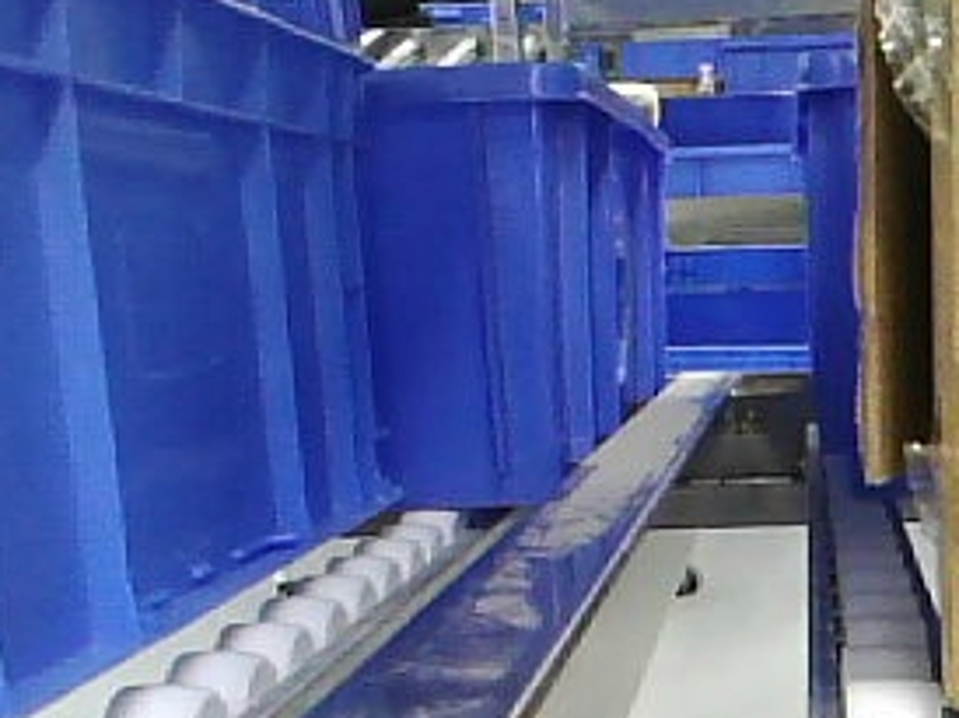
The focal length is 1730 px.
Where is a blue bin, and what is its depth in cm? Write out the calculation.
Position in the image: (498, 351)
Endpoints: (512, 64), (512, 502)
Span in pixels = 502 - 64 = 438 px
Real span ≈ 17.0 cm
Distance from the camera = focal length × real span / span in pixels = 1730 × 17.0 / 438 = 67.1 cm
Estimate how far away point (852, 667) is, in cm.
39.4
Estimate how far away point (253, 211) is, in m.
0.517
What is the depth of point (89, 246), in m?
0.383
